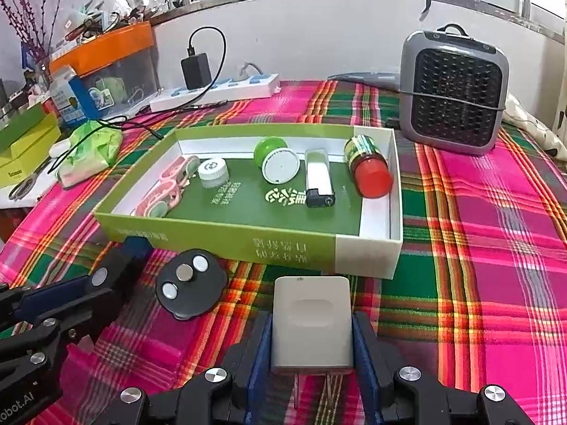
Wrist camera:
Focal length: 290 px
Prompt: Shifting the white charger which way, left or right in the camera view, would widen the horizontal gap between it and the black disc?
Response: Right

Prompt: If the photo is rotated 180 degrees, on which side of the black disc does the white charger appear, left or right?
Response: Left

